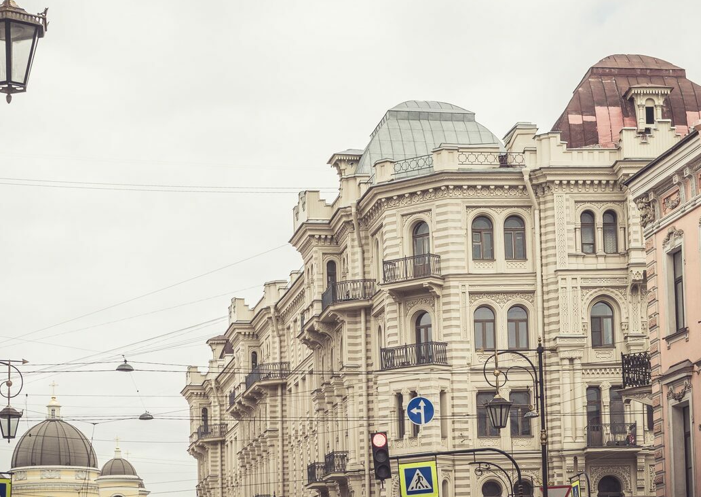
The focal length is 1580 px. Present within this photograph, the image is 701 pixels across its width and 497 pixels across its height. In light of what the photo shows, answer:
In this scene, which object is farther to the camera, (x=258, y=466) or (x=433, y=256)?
(x=258, y=466)

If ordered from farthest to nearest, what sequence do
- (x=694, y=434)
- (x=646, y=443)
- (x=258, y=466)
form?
(x=258, y=466)
(x=646, y=443)
(x=694, y=434)

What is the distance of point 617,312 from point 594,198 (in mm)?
3894

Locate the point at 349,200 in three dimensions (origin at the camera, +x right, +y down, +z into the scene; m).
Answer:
(-0.03, -1.78, 58.94)

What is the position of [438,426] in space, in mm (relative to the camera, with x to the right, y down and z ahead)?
(2912, 5922, 52859)

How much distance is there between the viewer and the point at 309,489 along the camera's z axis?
65.7 meters

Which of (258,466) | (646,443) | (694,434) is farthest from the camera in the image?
(258,466)

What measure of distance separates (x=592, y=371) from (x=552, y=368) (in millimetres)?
1353

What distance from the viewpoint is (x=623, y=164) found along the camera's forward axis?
52.3m

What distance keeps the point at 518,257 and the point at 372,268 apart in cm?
640

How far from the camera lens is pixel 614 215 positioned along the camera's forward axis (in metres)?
53.4

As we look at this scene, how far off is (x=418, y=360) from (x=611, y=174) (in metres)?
9.01

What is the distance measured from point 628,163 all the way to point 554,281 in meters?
4.64

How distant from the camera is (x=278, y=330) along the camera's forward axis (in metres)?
75.8

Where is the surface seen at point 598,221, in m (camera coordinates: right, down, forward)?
(8.35, -0.93, 53.23)

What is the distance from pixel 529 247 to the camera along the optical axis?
176 ft

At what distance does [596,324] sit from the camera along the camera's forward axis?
174ft

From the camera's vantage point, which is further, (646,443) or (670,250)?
(646,443)

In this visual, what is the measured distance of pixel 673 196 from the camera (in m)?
30.4

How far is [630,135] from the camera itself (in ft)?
173

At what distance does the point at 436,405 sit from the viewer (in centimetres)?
5281

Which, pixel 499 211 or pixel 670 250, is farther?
pixel 499 211

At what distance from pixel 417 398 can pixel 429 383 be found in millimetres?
12556
